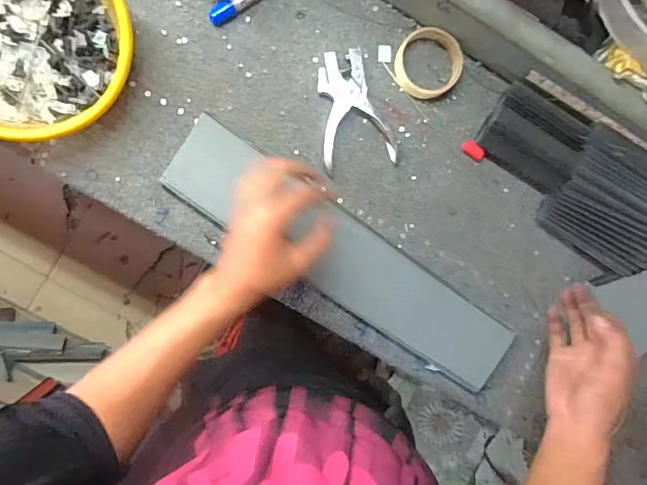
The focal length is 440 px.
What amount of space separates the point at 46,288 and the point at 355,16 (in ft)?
4.365

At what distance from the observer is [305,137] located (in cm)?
58.8

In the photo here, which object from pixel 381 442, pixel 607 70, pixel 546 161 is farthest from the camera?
pixel 546 161

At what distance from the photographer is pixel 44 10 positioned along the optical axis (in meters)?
0.504

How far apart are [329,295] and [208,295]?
0.192 meters

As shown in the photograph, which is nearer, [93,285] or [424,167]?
[424,167]

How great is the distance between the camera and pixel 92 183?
552mm

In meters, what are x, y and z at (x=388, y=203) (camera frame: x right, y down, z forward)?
(0.088, -0.053, 0.604)

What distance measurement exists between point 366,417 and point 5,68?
21.86 inches

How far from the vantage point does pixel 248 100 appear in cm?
58.0

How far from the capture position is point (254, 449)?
0.359 m

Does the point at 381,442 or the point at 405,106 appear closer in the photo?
the point at 381,442

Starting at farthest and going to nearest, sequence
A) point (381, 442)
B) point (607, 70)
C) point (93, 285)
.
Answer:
point (93, 285) > point (607, 70) > point (381, 442)

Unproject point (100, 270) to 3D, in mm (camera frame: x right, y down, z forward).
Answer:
(-697, 88, 1386)

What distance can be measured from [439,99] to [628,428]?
1.795ft

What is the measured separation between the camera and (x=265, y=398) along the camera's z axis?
1.480 feet

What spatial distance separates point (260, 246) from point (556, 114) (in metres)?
0.432

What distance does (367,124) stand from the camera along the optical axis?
59.3cm

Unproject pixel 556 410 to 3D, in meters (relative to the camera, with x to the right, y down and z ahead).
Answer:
(0.252, 0.182, 0.481)

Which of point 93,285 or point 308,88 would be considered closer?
point 308,88

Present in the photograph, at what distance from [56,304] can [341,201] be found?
48.35 inches

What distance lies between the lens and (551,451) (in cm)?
46.6

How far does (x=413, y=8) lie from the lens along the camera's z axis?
0.590m
